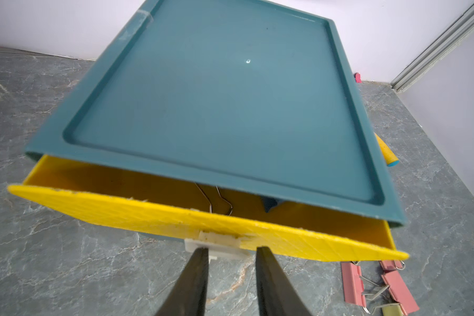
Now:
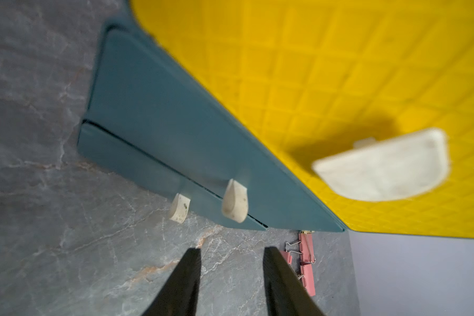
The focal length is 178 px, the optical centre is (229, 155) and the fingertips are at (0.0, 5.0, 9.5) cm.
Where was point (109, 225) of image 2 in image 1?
[171, 274]
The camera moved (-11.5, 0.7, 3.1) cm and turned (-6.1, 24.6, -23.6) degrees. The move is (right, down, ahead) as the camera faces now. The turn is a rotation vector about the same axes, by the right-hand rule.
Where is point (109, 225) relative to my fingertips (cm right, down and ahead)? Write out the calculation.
Same point in image 1: (171, 274)
Lens distortion: small
With the camera's turn undone = (171, 274) rotated by (6.1, -24.6, 23.6) degrees = (17, 225)
Disparity in x = 17 - 109 = -92 px
Pixels from centre = 17 - 229 = -212 px
Depth = (focal length * move right - pixels from centre * move ahead) / disparity = (178 * (-11.5) - (-212) * 3.1) / (-92) = (-2047 - (-657.2)) / (-92) = -1389.8 / (-92) = 15.1 cm
Right of the camera ~ -10.2 cm
Down from the camera ~ 5.6 cm
From the fingertips = (right, down, depth) - fingertips = (-10.2, 5.6, 15.1) - (0.0, 5.0, 9.5) = (-10.2, 0.6, 5.6) cm
Is that point where the fingertips would close? no
